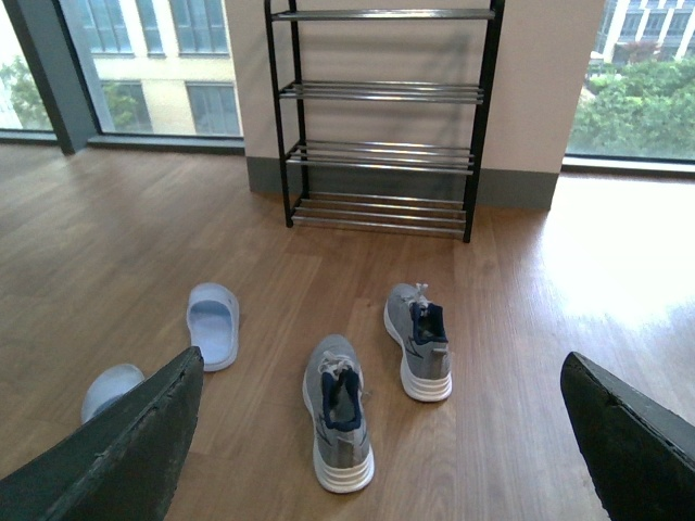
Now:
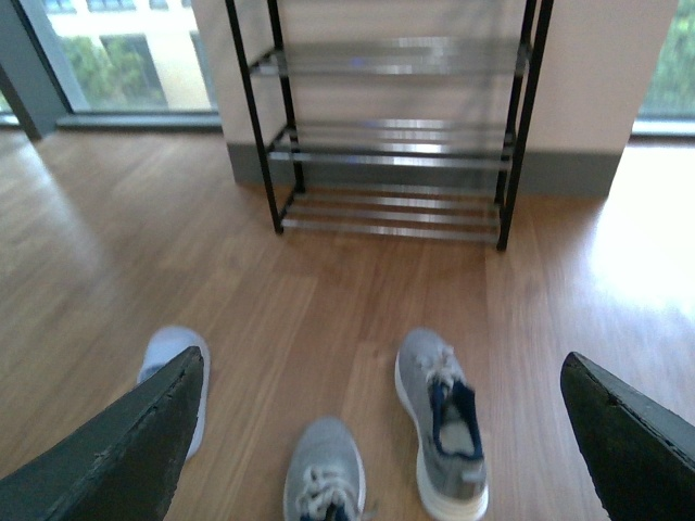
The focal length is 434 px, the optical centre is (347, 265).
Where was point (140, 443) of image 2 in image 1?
on the gripper
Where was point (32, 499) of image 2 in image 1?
on the gripper
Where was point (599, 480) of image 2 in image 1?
on the gripper
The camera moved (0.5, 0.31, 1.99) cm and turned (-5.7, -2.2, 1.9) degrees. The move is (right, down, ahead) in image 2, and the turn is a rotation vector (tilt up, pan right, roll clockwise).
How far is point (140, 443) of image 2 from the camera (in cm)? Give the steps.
Same point in image 1: it moves with the camera, so can't triangulate
Depth ~ 7.3 cm
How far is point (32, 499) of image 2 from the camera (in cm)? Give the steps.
Same point in image 1: it moves with the camera, so can't triangulate
Depth ~ 5.7 cm
